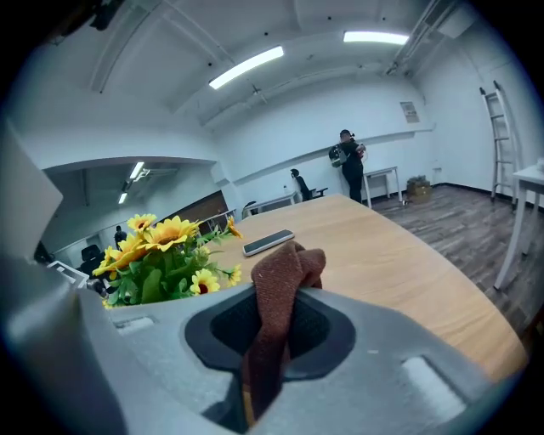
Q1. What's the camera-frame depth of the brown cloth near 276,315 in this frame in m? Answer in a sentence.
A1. From the viewpoint of this photo, the brown cloth near 276,315 is 0.08 m away.

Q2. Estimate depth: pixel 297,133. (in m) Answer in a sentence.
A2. From where the picture was taken, pixel 297,133 is about 2.55 m away.

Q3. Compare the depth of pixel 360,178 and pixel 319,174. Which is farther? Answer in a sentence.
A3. Comparing how far pixel 360,178 and pixel 319,174 are from the camera, the farther is pixel 319,174.

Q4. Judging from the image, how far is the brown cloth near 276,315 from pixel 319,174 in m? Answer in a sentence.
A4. Between the brown cloth near 276,315 and pixel 319,174, the distance is 3.06 m.

